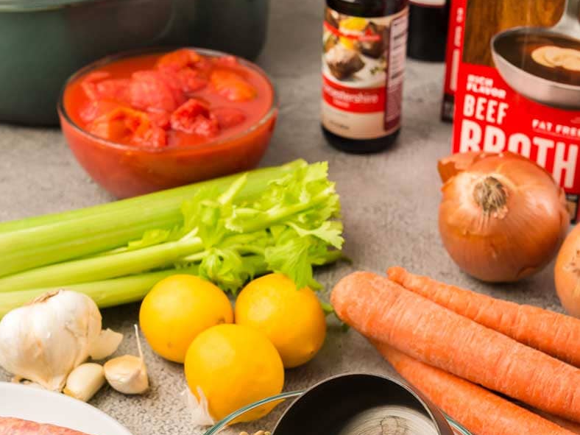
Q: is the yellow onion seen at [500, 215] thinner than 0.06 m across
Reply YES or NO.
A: NO
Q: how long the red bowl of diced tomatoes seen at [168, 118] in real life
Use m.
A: 0.143 m
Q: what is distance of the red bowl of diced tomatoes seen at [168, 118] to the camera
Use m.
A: 1.072 m
